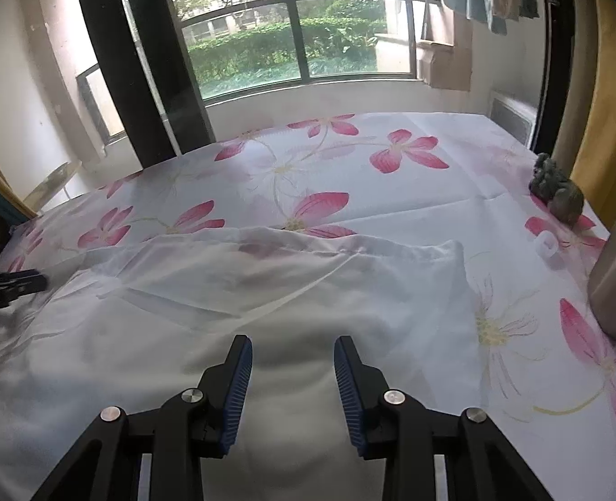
- For pixel <476, 452> and pixel <240, 176>, which is farther from the camera?
- pixel <240, 176>
- For pixel <279, 100> and pixel <398, 457>, which is farther from the camera?
- pixel <279, 100>
- For pixel <201, 79> and pixel <385, 283>, which is farther from the camera?
- pixel <201, 79>
- what depth is pixel <342, 432> at
- roughly 94 millimetres
- Please give distance of pixel <201, 79> from pixel <240, 176>.
- roughly 1642 millimetres
